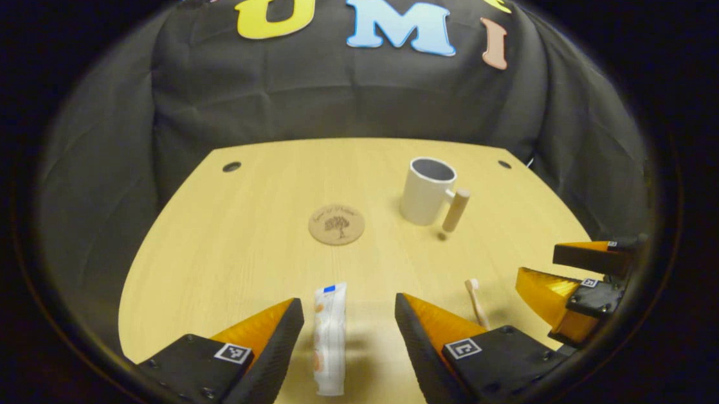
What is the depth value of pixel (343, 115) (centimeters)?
Approx. 71.4 centimeters

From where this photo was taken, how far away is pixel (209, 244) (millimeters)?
Approx. 282 millimeters

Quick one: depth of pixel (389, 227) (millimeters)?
Approx. 349 millimeters

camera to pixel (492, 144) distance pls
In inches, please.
Approx. 29.4 inches

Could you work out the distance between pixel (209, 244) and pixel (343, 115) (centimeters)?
Approx. 66.0 centimeters

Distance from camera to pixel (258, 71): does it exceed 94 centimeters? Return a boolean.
False

